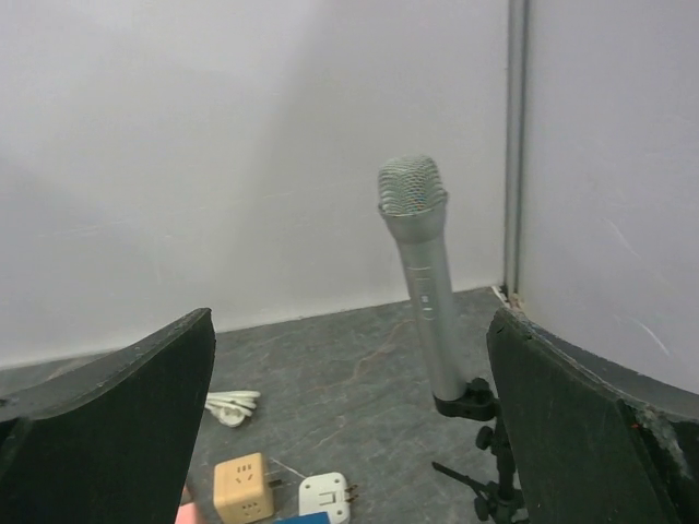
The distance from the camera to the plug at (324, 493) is 54.8 cm.
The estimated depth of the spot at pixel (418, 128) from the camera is 73.1 cm.
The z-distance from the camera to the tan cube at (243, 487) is 52.8 cm.
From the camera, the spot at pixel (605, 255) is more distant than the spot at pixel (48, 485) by 47.8 cm.
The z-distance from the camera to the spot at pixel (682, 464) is 6.0 cm.
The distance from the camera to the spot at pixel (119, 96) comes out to 68.6 cm.
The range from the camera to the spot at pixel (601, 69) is 49.5 cm.
